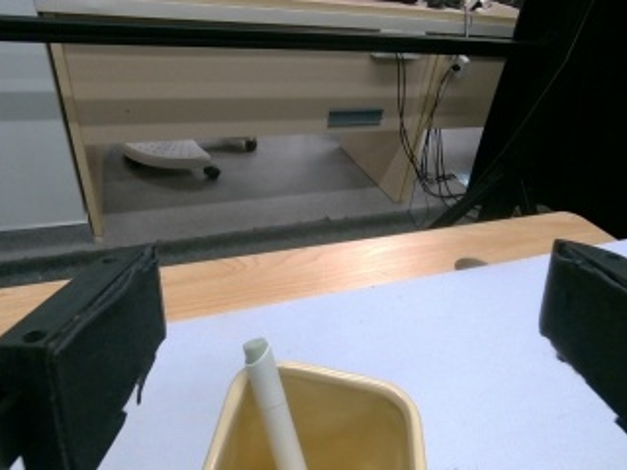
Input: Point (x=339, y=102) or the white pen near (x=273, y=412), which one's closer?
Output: The white pen near (x=273, y=412).
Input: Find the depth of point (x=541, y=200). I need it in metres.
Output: 1.58 meters.
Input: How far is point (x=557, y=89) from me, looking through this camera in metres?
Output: 1.27 meters.
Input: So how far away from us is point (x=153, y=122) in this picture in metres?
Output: 1.27 meters.
